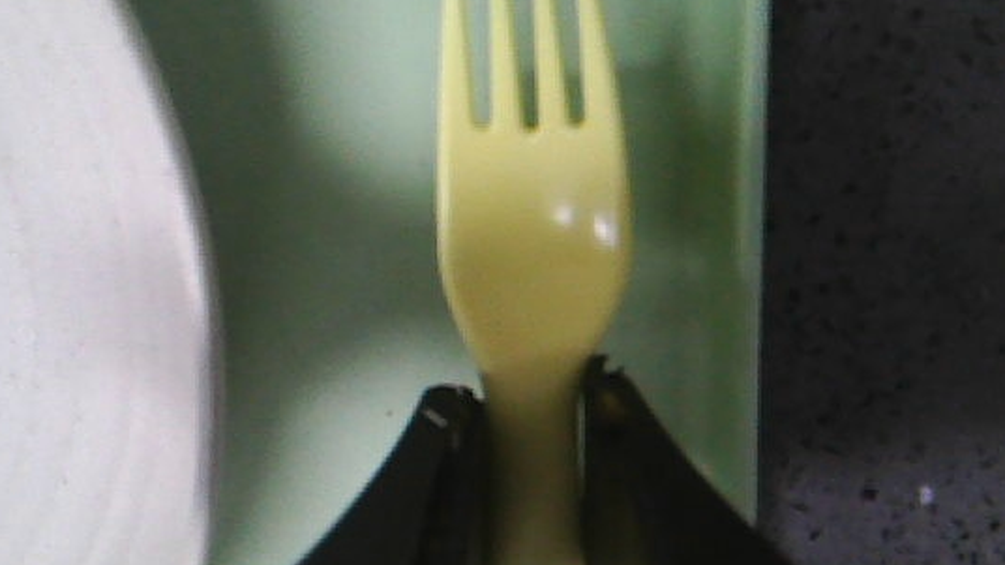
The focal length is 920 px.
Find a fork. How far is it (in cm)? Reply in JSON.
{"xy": [533, 228], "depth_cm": 11.2}
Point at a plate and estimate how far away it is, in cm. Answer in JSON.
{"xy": [66, 306], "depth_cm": 14.5}
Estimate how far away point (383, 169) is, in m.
0.140
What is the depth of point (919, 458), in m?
0.148
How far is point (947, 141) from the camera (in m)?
0.138
